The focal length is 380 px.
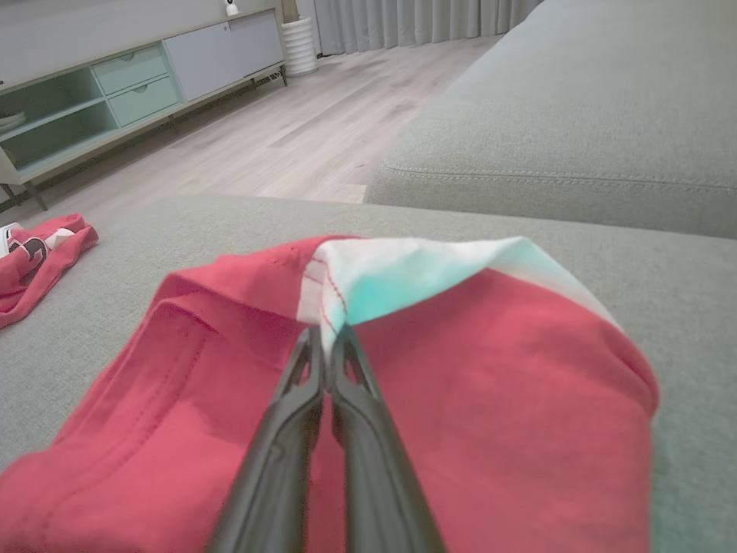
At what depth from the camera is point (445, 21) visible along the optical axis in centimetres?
324.5

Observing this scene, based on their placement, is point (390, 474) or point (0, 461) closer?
point (390, 474)

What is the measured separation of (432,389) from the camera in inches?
4.39

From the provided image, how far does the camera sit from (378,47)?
11.678ft

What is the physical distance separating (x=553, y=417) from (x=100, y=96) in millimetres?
2310

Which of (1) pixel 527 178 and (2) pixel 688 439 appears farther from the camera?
(1) pixel 527 178

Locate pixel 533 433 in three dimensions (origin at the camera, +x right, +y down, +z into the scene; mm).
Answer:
(42, 40, 99)

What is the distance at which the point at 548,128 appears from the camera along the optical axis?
1.429 ft

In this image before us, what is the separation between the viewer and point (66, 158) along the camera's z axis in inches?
64.04

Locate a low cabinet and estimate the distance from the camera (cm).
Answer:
(101, 100), 176.1 cm

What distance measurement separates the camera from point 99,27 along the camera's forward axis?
77.01 inches

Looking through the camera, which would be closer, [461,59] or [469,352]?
[469,352]

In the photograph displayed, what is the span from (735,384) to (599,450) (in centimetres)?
8.5

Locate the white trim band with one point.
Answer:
(400, 277)

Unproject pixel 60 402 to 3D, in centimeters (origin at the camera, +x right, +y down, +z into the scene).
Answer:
(-15.9, 6.4, 17.2)

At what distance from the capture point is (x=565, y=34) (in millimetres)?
767

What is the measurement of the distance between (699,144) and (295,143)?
1.579m

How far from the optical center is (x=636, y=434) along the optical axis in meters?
0.100

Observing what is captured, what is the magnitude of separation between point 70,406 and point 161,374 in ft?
0.373
